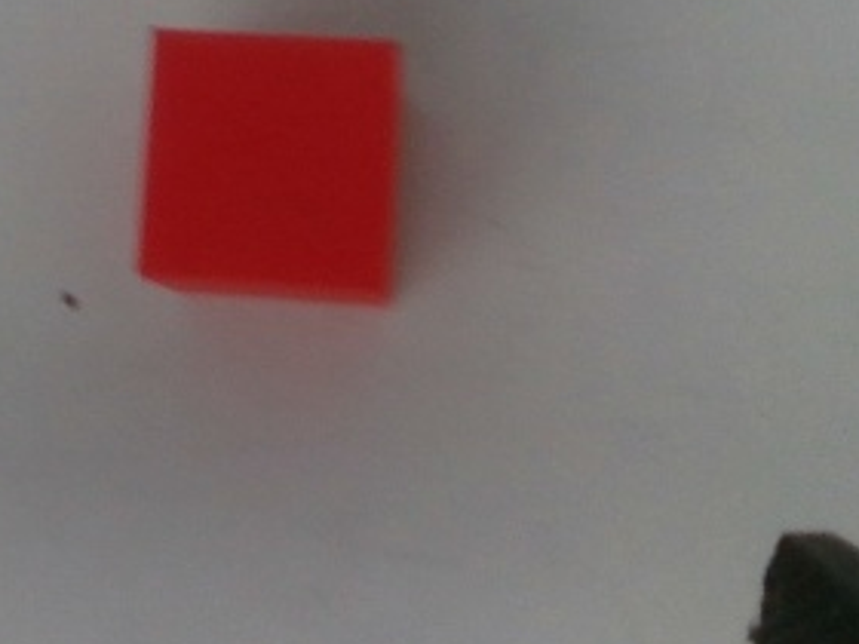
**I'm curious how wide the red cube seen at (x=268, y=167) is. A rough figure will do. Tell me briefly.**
Somewhere near 51 mm.

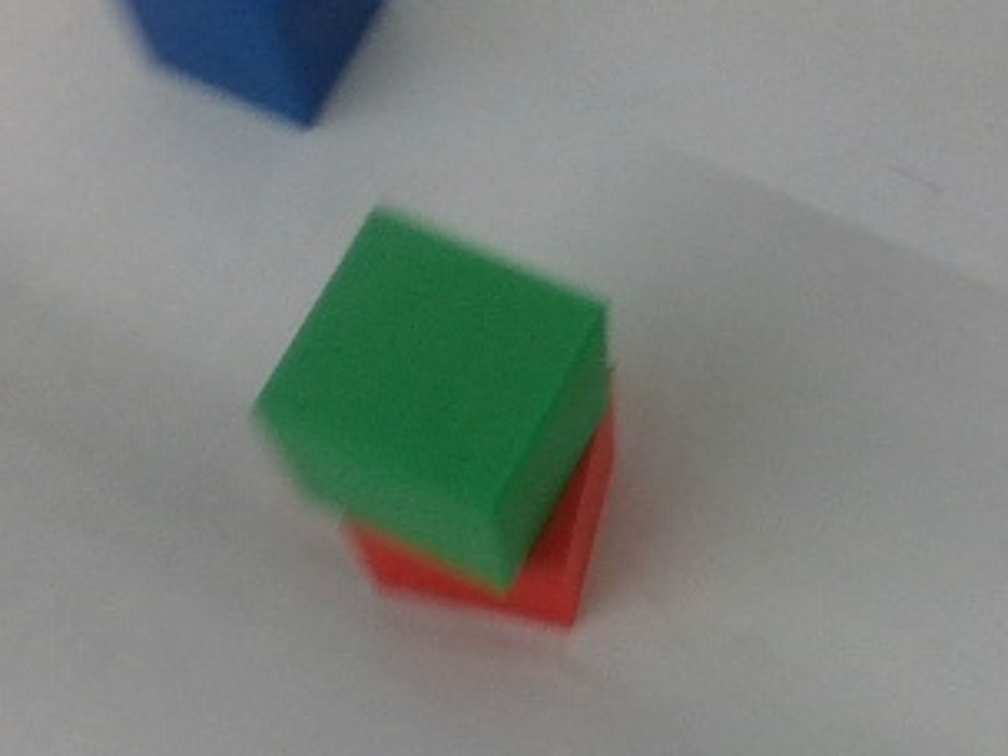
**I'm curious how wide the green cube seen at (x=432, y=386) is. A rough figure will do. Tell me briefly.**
Somewhere near 66 mm.

